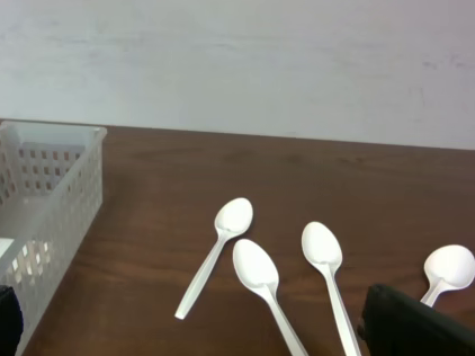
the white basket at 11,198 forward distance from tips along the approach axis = 0.30m
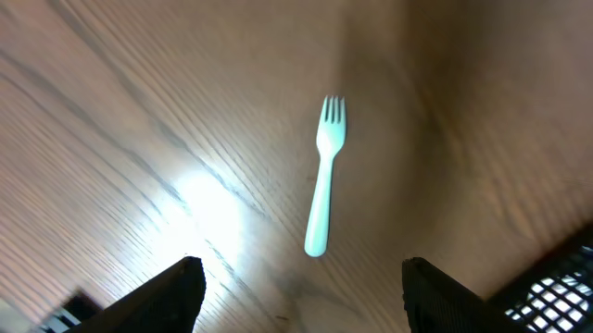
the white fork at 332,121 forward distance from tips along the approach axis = 0.20m
